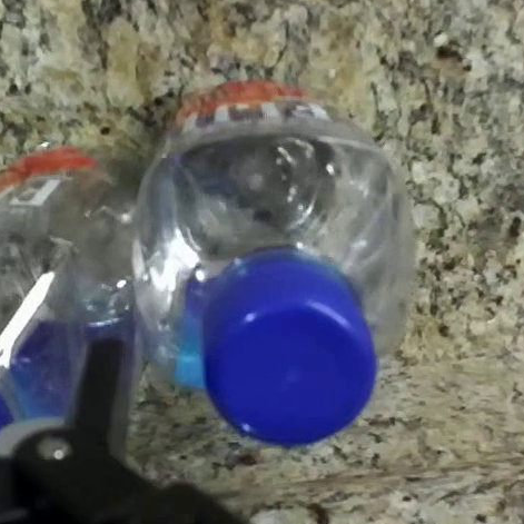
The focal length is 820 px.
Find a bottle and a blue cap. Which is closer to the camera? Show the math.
Bottle: pixel (274, 239), depth ≈ 17.1 cm
Blue cap: pixel (288, 345), depth ≈ 13.6 cm
Compare the depths: 13.6 < 17.1
Answer: blue cap
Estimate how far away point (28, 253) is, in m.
0.193
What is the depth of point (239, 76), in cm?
29.6
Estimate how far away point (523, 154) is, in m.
0.302
